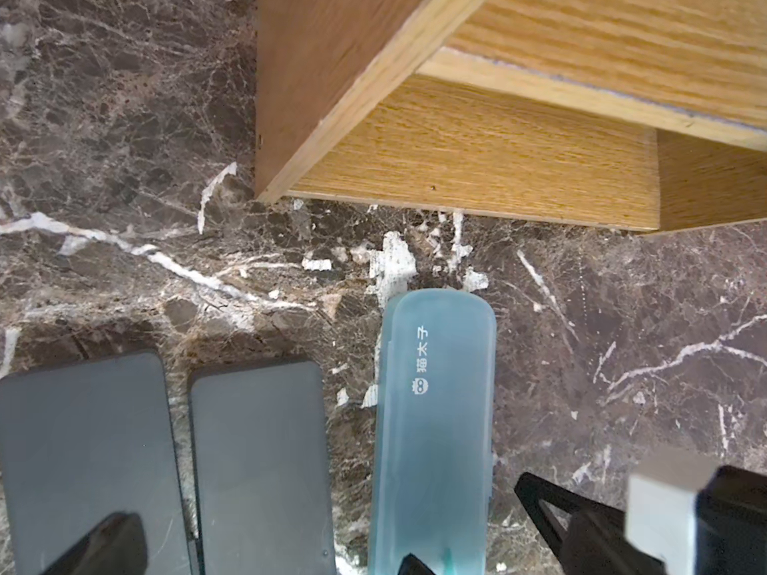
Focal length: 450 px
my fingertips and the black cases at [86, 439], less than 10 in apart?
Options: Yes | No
Yes
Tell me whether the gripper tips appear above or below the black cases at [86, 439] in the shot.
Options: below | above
below
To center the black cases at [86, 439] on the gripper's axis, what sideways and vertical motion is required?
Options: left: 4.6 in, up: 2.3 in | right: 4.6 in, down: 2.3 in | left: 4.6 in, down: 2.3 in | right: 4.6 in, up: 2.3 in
left: 4.6 in, down: 2.3 in
